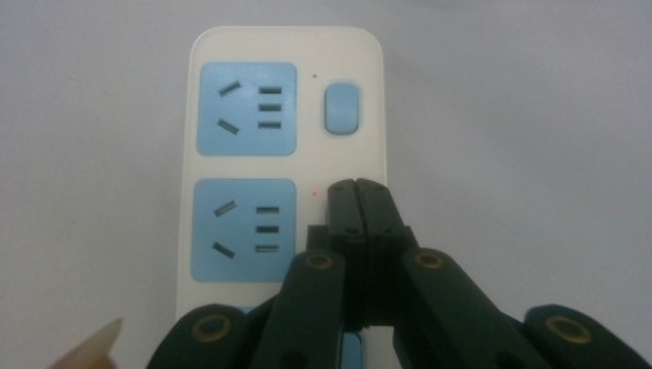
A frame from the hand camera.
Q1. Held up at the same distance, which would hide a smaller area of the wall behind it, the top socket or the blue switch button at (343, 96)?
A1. the blue switch button

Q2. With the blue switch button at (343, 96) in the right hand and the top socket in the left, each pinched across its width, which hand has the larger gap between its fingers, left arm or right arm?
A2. left arm

